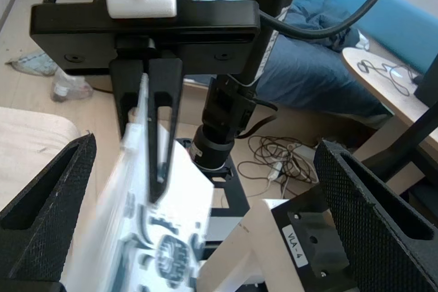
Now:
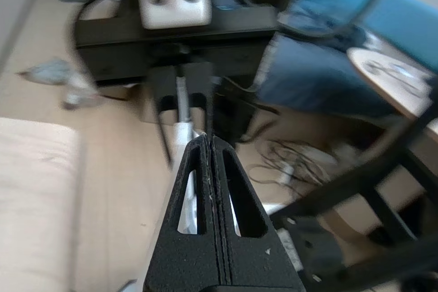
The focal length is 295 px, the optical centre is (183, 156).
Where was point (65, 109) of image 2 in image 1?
[54, 100]
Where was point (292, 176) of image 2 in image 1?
[281, 172]
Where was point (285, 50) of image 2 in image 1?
[278, 46]
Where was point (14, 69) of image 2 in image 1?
[1, 58]
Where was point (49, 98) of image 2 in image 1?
[37, 89]
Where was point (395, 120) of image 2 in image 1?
[384, 120]
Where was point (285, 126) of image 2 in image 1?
[276, 123]
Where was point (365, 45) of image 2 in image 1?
[356, 44]
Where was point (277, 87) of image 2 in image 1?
[269, 84]
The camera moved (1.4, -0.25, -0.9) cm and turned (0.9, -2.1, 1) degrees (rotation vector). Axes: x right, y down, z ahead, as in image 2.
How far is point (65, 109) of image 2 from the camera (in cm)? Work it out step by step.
Match in image 1: (54, 100)
Lens distortion: small
Without the rotation = (54, 100) rotated by (-0.9, 2.1, -1) degrees = (66, 108)
Disparity in x = 66 - 65 = 1 px, too small to triangulate
Depth by eye: about 153.9 cm
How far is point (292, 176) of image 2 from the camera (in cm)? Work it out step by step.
Match in image 1: (281, 172)
Lens distortion: small
Without the rotation = (281, 172) rotated by (-0.9, 2.1, -1) degrees = (294, 175)
Disparity in x = 294 - 292 = 2 px, too small to triangulate
Depth by eye: about 167.9 cm
